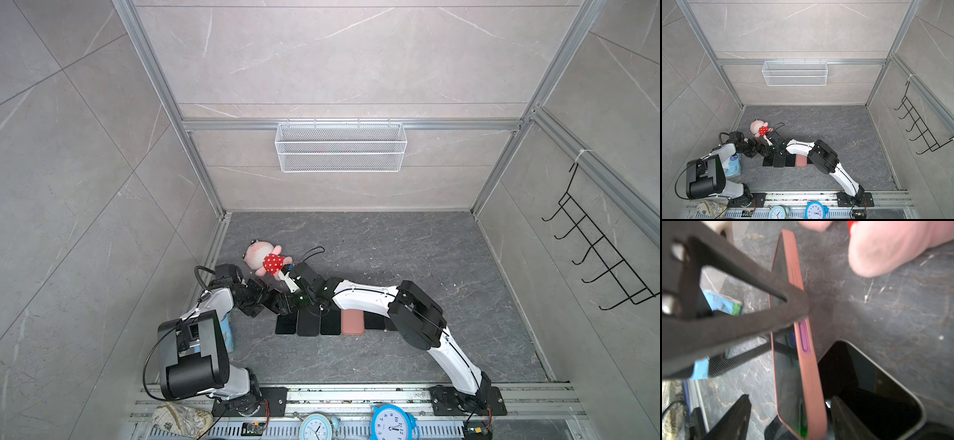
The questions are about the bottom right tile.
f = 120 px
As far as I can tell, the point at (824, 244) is 14.0 cm from the camera.
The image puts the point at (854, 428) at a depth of 6.6 cm.
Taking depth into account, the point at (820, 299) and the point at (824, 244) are 5.9 cm apart.
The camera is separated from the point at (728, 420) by 6.2 cm.
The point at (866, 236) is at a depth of 7.0 cm.
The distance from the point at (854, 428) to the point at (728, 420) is 6.7 cm.
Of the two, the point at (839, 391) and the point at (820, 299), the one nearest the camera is the point at (839, 391).
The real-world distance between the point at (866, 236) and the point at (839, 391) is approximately 10.3 cm.
